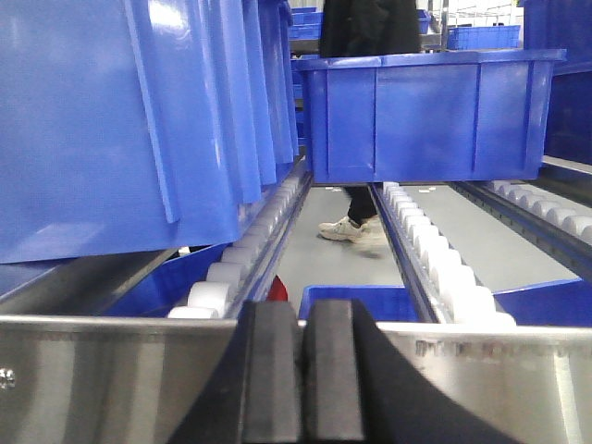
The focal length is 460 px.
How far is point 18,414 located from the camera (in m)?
0.215

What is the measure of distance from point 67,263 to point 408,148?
0.482m

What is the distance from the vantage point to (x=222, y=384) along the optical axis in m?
0.080

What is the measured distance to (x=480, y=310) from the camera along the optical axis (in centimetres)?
27.0

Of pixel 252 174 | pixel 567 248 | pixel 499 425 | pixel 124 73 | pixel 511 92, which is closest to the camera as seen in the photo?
pixel 499 425

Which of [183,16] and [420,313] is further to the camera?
[420,313]

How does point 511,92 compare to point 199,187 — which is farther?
point 511,92

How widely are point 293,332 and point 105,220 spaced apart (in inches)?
8.16

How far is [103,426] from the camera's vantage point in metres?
0.212

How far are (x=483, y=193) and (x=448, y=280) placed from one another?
0.387 metres

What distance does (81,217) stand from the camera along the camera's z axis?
10.59 inches

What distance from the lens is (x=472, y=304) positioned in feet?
0.906

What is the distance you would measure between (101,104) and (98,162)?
0.033m

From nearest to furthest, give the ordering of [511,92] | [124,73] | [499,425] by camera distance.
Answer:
[499,425]
[124,73]
[511,92]

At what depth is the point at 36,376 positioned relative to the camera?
0.705ft

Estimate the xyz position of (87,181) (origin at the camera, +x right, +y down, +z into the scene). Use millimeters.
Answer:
(-119, -14, 263)

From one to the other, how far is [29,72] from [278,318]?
22.2cm

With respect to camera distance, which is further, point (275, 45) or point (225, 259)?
point (275, 45)

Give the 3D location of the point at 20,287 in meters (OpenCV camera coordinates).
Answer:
(-0.151, 0.044, 0.253)

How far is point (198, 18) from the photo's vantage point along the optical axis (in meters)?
0.242

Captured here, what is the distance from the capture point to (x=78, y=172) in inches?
10.24

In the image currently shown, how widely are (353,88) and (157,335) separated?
0.494 m

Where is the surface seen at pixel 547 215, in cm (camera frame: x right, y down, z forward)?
(26.9, 1.0, 49.4)
